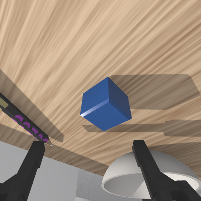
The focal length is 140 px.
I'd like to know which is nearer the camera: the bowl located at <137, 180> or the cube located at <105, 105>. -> That's the cube.
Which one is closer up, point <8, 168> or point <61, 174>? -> Going with point <8, 168>.
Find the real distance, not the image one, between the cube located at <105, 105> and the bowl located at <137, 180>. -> The distance is about 7 inches.
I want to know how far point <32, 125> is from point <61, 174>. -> 17 inches or so.
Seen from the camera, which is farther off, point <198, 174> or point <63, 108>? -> Looks like point <198, 174>.
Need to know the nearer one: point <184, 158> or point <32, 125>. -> Point <32, 125>, by the look of it.
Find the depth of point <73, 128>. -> Depth: 6 inches.
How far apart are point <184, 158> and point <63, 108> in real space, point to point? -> Roughly 7 inches.
